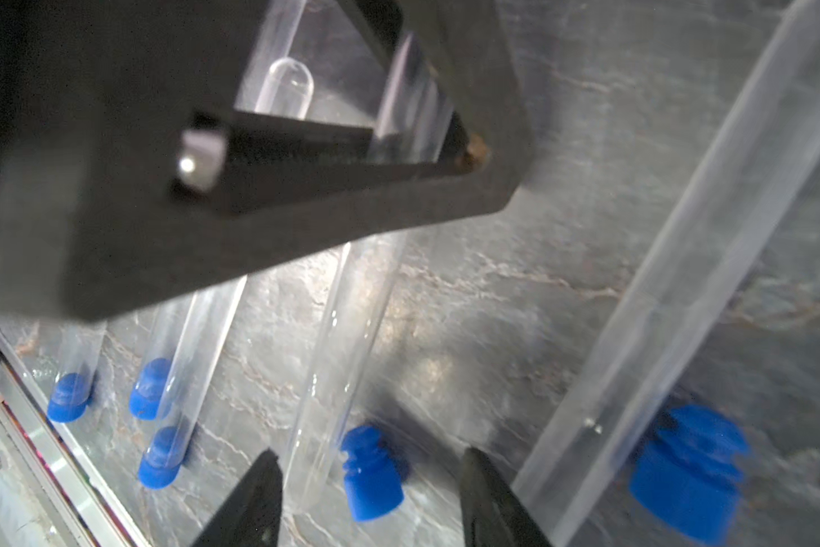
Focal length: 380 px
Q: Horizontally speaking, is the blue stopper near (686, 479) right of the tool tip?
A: yep
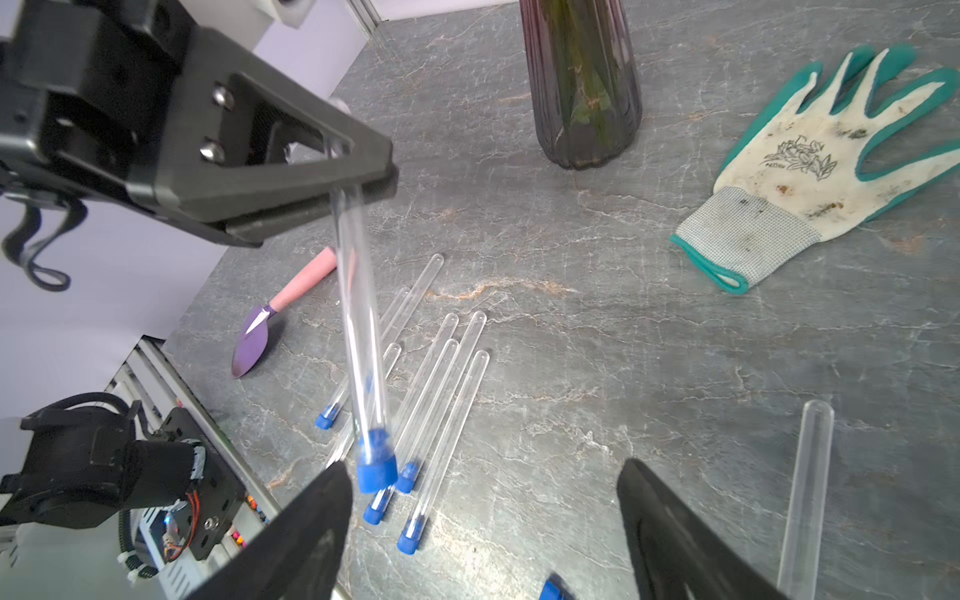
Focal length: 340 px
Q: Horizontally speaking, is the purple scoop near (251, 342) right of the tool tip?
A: nope
